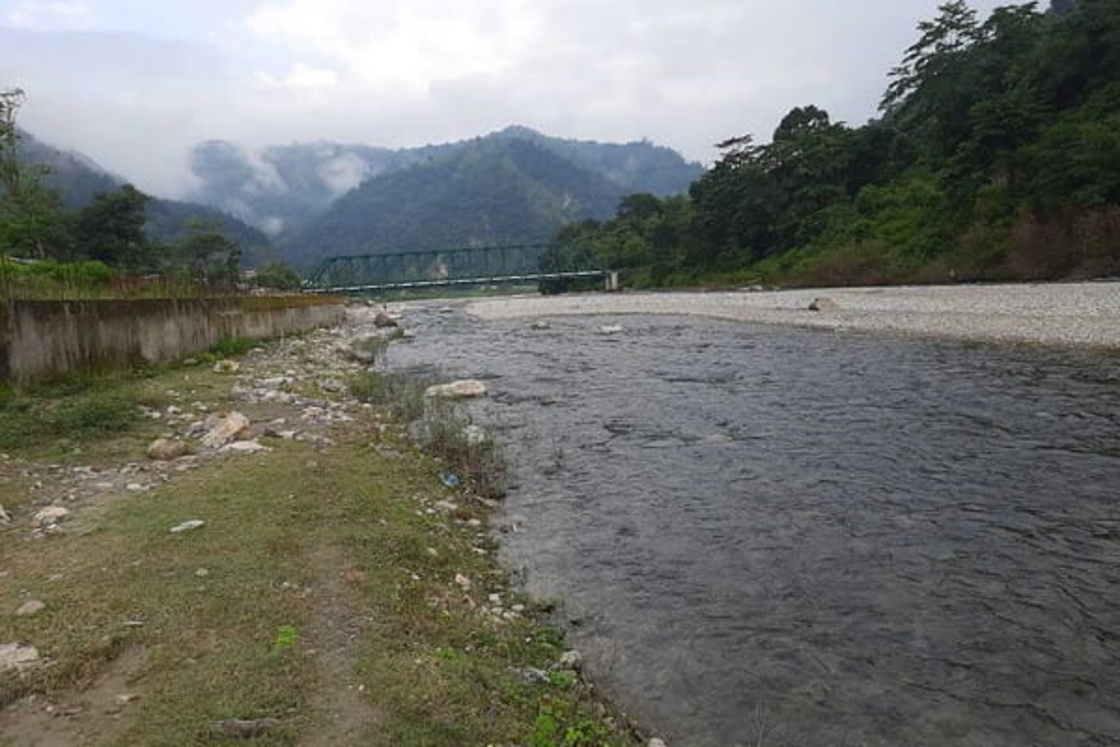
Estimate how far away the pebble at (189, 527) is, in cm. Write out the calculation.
Edge pixels: (169, 530), (205, 522)
Physical span ≈ 33.4 cm
Span in pixels = √((205 - 169)² + (530 - 522)²) = 37 px
Focal length ≈ 670 px
Depth = focal length · physical span / span in pixels = 670 · 33.4 / 37 = 604.8 cm
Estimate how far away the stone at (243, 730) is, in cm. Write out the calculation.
Edge pixels: (212, 728), (283, 728)
Physical span ≈ 36.4 cm
Span in pixels = 283 - 212 = 71 px
Depth = focal length · physical span / span in pixels = 670 · 36.4 / 71 = 343.5 cm
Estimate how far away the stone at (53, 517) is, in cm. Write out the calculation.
Edge pixels: (32, 519), (70, 511)
Physical span ≈ 36.5 cm
Span in pixels = √((70 - 32)² + (519 - 511)²) = 39 px
Depth = focal length · physical span / span in pixels = 670 · 36.5 / 39 = 627.1 cm
